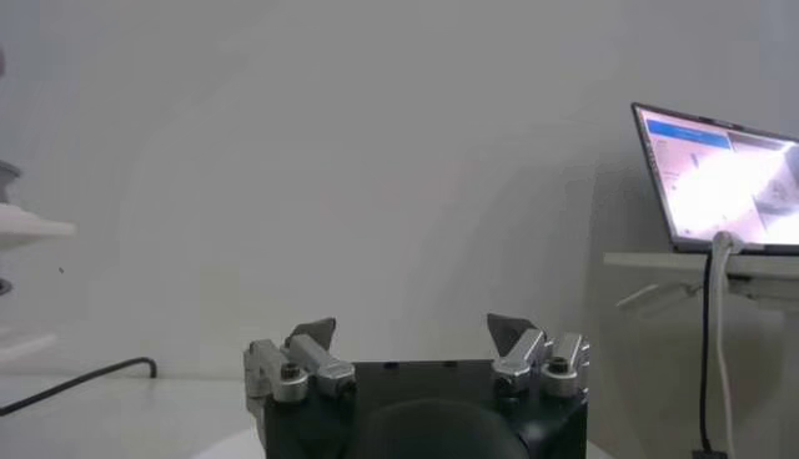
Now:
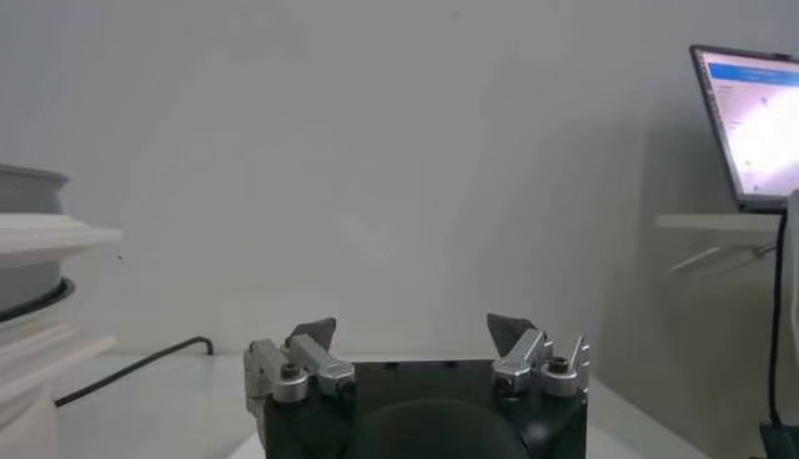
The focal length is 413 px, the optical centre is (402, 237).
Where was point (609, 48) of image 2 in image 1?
[563, 98]
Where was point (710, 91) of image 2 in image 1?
[649, 144]
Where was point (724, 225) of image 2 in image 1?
[661, 263]
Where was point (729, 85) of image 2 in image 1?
[664, 140]
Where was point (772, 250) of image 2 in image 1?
[701, 287]
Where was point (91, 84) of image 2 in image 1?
[50, 87]
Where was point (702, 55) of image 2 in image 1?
[641, 112]
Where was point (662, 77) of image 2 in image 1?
[608, 129]
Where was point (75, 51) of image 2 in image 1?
[36, 53]
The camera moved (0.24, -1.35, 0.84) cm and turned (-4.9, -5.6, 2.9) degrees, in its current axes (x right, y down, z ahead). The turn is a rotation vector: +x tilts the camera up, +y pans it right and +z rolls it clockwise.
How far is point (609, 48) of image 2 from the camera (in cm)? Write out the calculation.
Same point in image 1: (563, 98)
Lens distortion: small
Corrected for the turn = (563, 98) rotated by (4.9, 5.6, -2.9) degrees = (609, 40)
Disparity in y = 40 − 48 = -8 px, too small to triangulate
Depth ≈ 61.5 cm
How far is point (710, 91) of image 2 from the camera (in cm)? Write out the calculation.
Same point in image 1: (649, 144)
Lens distortion: small
Corrected for the turn = (649, 144) rotated by (4.9, 5.6, -2.9) degrees = (708, 84)
Disparity in y = 84 − 91 = -7 px, too small to triangulate
Depth ≈ 54.9 cm
